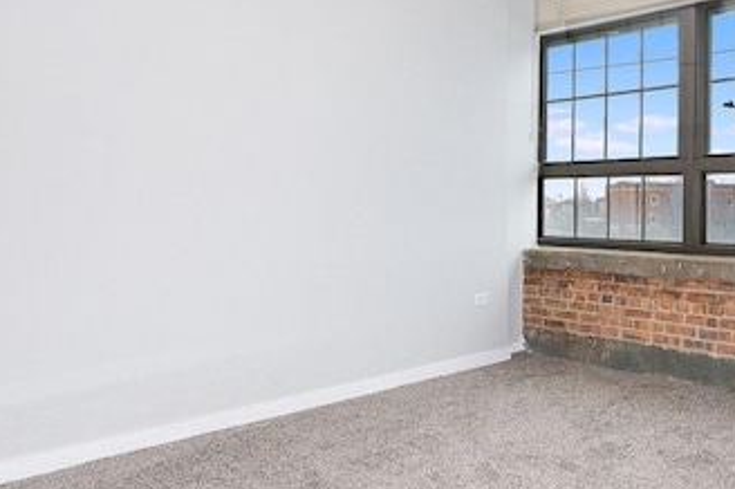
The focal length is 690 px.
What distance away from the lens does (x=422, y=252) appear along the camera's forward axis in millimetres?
4486

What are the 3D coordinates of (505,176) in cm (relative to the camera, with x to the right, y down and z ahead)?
(102, -50, 494)

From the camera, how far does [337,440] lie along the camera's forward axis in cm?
342

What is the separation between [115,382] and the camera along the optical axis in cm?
345

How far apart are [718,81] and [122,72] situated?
11.2 ft

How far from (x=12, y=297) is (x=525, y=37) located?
3.66m

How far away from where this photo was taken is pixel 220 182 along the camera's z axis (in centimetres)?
369

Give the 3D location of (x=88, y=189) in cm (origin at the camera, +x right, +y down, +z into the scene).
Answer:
(-120, -25, 333)

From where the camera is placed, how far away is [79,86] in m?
3.29

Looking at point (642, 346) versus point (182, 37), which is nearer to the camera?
point (182, 37)

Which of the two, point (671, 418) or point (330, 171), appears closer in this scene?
point (671, 418)

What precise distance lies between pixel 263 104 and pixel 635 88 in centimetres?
253

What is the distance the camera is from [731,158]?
3.98 metres

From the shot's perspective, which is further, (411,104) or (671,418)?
(411,104)

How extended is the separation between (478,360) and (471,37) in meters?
2.24

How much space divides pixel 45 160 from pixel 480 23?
2871 millimetres

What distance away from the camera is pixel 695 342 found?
4015 mm

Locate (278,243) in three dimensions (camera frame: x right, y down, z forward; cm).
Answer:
(-45, -1, 389)

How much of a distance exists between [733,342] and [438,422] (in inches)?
72.6

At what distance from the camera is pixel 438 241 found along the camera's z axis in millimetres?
4566

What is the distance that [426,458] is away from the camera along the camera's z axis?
3092mm
